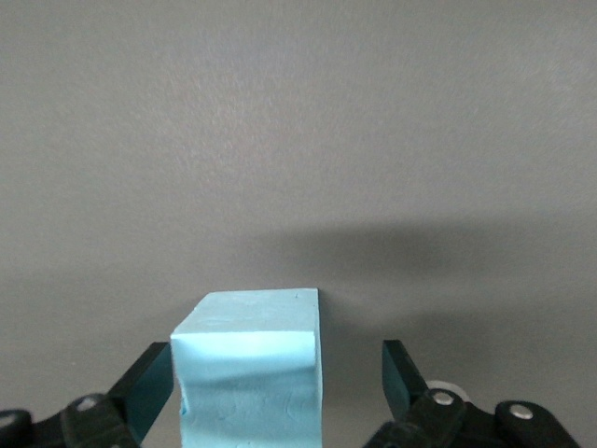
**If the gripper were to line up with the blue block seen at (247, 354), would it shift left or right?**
Confirmed: left.

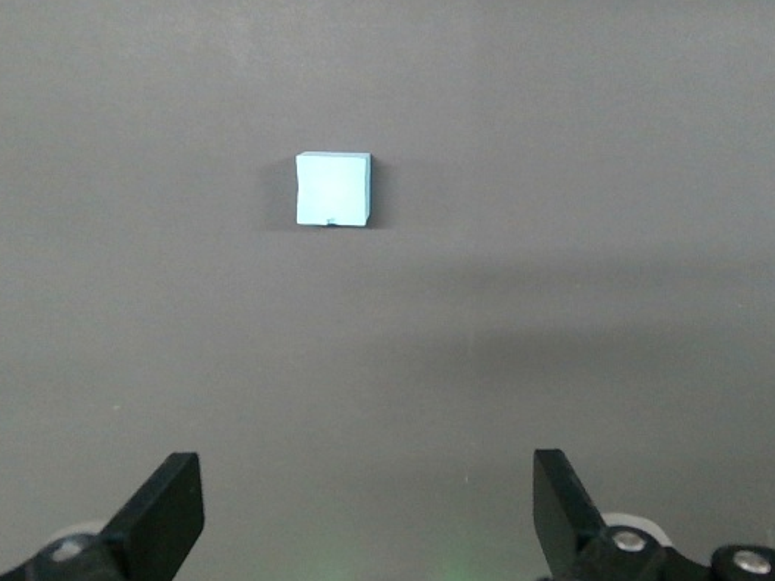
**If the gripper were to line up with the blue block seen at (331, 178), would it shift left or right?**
Confirmed: left.

